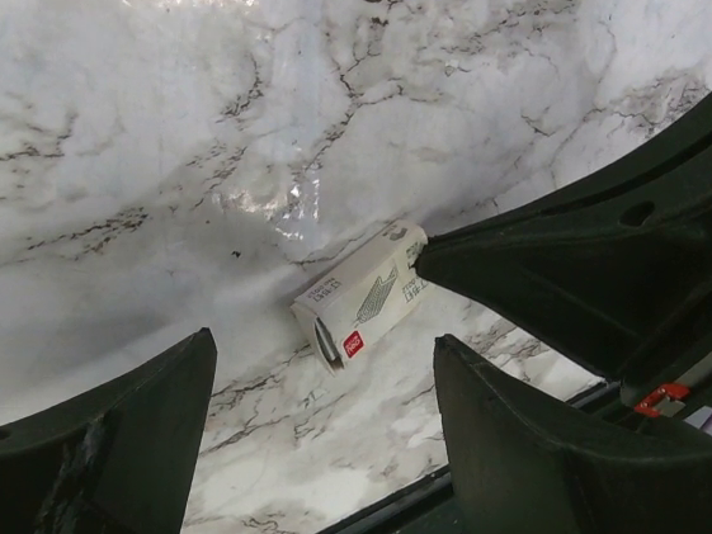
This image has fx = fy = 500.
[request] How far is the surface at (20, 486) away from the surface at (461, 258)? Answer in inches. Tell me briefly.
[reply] 5.9 inches or so.
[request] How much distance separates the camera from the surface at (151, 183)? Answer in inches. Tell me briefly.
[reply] Somewhere near 5.6 inches.
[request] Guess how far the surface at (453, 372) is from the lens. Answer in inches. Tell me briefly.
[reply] Roughly 4.7 inches from the viewpoint.
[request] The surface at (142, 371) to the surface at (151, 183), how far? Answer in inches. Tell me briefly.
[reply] Roughly 2.3 inches.
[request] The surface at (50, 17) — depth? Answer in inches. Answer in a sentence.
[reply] I'd say 4.5 inches.
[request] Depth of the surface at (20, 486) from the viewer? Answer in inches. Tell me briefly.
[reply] 2.3 inches.
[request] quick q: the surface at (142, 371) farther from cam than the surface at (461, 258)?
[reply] nope
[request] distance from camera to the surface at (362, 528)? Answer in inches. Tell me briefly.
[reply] 10.5 inches or so.
